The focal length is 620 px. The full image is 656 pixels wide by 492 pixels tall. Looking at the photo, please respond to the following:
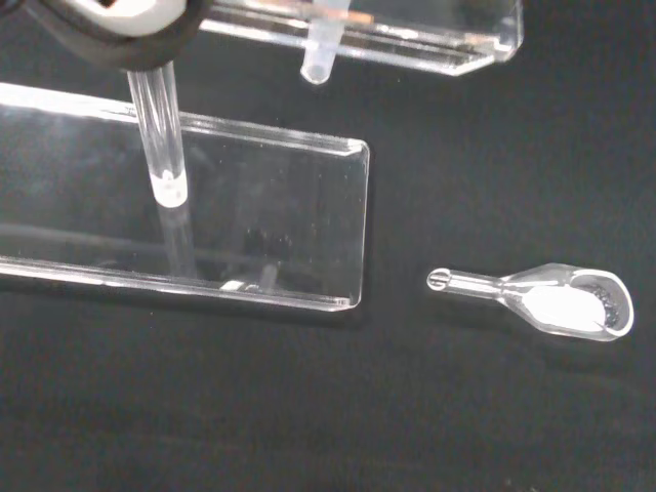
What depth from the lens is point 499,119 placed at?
370 millimetres

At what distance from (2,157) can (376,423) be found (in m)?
0.221

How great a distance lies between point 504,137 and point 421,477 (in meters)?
0.195

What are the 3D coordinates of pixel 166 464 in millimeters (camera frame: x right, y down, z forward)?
(-71, 94, 272)

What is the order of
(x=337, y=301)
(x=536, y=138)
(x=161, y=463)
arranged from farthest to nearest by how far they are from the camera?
(x=536, y=138), (x=337, y=301), (x=161, y=463)

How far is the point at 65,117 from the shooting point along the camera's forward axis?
32.0cm

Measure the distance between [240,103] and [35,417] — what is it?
185 millimetres

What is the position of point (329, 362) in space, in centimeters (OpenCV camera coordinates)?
(-0.1, 5.5, 30.0)

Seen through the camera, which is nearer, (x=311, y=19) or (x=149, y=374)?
(x=311, y=19)

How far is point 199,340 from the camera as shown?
0.961 feet

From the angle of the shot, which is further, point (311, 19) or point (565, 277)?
point (565, 277)

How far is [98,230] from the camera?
0.302m

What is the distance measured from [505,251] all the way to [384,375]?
98 mm

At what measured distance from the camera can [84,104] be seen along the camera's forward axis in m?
0.325

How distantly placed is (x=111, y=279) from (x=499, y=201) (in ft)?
0.683

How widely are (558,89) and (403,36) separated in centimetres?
27.2

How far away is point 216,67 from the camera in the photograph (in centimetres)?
34.8

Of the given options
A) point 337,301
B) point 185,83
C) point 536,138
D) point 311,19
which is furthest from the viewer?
point 536,138

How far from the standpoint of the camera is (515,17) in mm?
149

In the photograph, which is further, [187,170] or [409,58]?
[187,170]

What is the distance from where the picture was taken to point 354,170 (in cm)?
33.9

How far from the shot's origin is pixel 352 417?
0.293 metres

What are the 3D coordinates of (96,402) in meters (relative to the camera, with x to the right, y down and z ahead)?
(-0.102, 0.068, 0.276)
